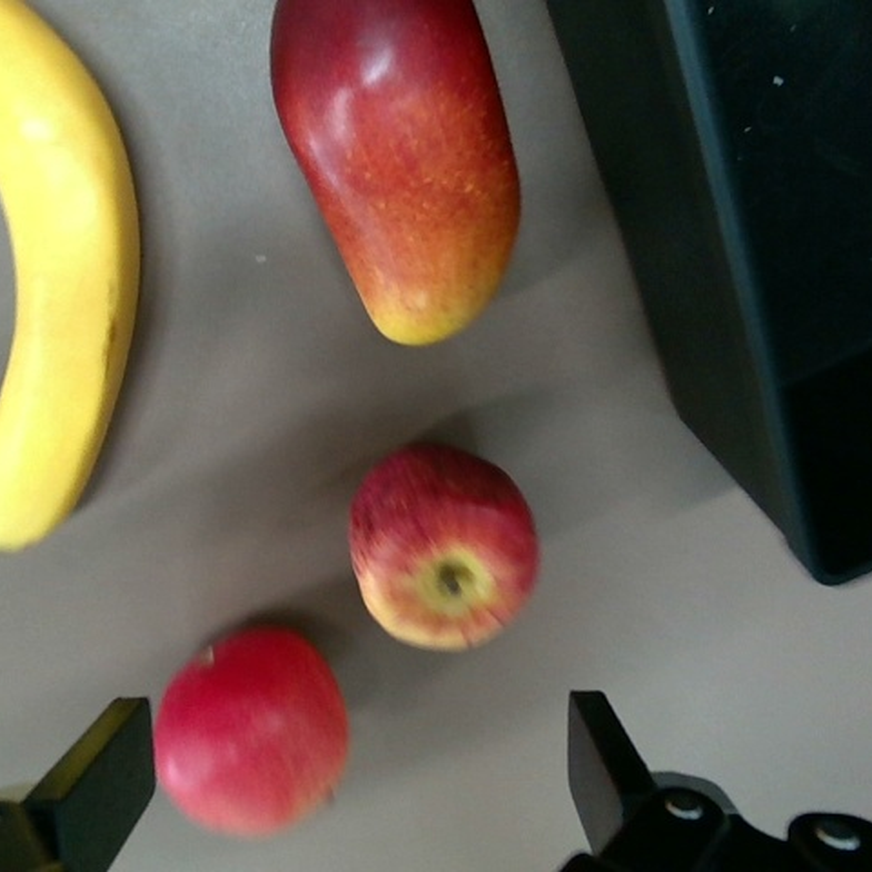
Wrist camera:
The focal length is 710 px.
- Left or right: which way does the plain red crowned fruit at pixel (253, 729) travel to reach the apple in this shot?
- right
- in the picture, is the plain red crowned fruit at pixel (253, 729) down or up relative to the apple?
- down
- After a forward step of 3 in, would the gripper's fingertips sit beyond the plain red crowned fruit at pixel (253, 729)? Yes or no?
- no
